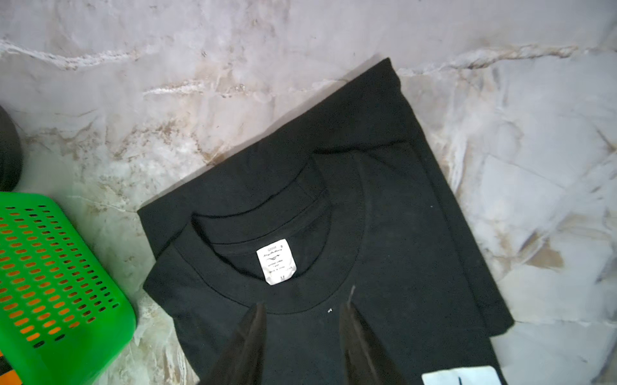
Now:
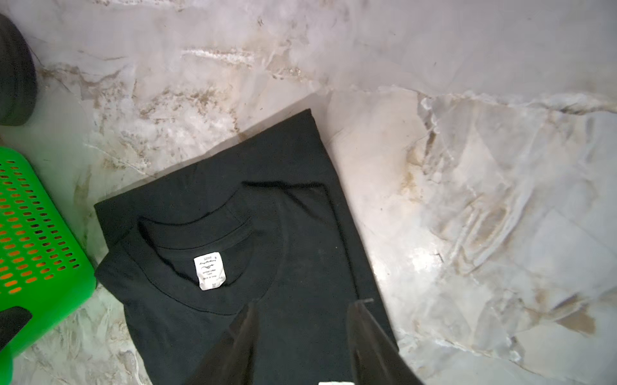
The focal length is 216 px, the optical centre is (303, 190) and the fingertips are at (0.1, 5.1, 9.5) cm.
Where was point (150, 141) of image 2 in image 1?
[125, 179]
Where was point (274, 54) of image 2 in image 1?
[220, 77]
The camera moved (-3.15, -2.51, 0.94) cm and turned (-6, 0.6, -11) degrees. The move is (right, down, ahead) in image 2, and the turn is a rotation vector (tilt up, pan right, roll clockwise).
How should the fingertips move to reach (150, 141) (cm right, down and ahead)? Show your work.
Match in image 1: (125, 179)
Lens distortion: small
With the camera's turn undone = (125, 179) rotated by (6, -0.6, 11) degrees = (125, 121)
Shift in x = 125 - 150 = -25 px
Pixels from centre = 125 - 303 = -178 px
Depth = (focal length × move right - pixels from centre × move ahead) / shift = (216 × (-3.15) - (-178) × 0.94) / (-25) = (-680.4 - (-167.32)) / (-25) = -513.08 / (-25) = 20.5 cm
Right of the camera ≈ -14.6 cm
Down from the camera ≈ -4.4 cm
Offset = (right, down, depth) - fingertips = (-14.6, -4.4, 20.5) - (0.1, 5.1, 9.5) = (-14.7, -9.5, 11.0) cm
Between the fingers? no
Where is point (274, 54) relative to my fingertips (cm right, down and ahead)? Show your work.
Match in image 1: (220, 77)
Lens distortion: small
With the camera's turn undone = (220, 77) rotated by (6, -0.6, 11) degrees = (239, 31)
Shift in x = 239 - 274 = -35 px
Pixels from centre = 239 - 303 = -64 px
Depth = (focal length × move right - pixels from centre × move ahead) / shift = (216 × (-3.15) - (-64) × 0.94) / (-35) = (-680.4 - (-60.16)) / (-35) = -620.24 / (-35) = 17.7 cm
Right of the camera ≈ -2.4 cm
Down from the camera ≈ -10.5 cm
Offset = (right, down, depth) - fingertips = (-2.4, -10.5, 17.7) - (0.1, 5.1, 9.5) = (-2.5, -15.6, 8.2) cm
Between the fingers? no
